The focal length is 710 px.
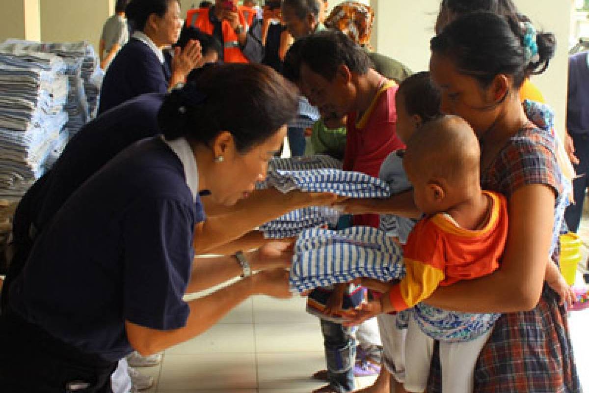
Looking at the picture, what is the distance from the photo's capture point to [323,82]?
244cm

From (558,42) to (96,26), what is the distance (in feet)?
20.4

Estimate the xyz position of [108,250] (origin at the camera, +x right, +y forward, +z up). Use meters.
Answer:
(-0.37, 1.40, -0.11)

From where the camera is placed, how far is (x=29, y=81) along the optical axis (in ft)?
10.3

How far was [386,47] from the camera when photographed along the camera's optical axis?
17.2 ft

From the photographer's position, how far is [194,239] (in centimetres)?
212

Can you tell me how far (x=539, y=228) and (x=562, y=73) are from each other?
10.5ft

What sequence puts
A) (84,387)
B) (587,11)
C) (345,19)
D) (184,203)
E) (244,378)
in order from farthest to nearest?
1. (587,11)
2. (345,19)
3. (244,378)
4. (84,387)
5. (184,203)

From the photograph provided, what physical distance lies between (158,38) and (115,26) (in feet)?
9.85

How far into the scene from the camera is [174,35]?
3.88 metres

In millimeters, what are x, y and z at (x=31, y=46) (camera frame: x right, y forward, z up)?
(-1458, 3932, 830)

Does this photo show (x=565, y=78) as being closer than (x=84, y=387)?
No

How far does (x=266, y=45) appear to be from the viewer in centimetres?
506

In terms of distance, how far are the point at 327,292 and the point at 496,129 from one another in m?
0.95

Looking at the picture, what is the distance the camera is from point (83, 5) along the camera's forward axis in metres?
8.82

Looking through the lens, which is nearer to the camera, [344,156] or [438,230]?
[438,230]

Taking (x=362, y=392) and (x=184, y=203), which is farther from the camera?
(x=362, y=392)

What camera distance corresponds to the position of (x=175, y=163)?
1470 mm

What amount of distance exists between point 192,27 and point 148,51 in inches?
21.4

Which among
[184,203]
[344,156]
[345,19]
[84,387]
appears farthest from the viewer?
[345,19]

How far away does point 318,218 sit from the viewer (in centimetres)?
233

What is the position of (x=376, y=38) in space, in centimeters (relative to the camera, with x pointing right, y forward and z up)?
(61, 527, 117)

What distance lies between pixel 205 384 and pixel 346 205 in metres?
1.54
